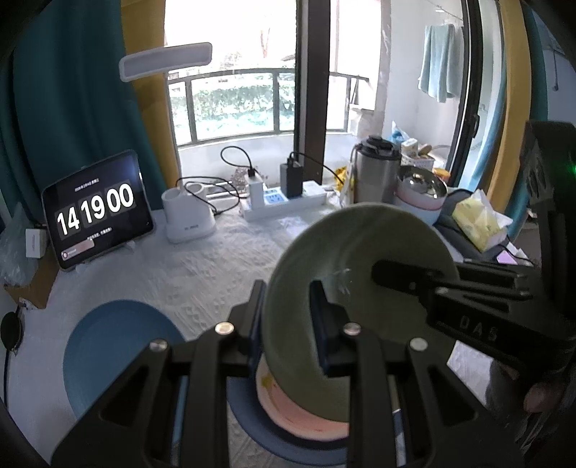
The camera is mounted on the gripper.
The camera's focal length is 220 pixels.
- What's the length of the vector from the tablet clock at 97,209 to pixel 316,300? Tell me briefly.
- Somewhere around 17.4in.
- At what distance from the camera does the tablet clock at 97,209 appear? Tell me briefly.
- 12.2in.
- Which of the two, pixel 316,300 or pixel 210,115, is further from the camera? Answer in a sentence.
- Pixel 210,115 is the more distant one.
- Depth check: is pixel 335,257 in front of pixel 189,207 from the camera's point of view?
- Yep.
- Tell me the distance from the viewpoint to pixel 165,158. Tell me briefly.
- Looks like 15.0in.
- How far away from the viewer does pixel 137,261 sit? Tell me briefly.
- Looks like 13.0in.
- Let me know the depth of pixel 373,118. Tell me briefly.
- Roughly 75.1in.
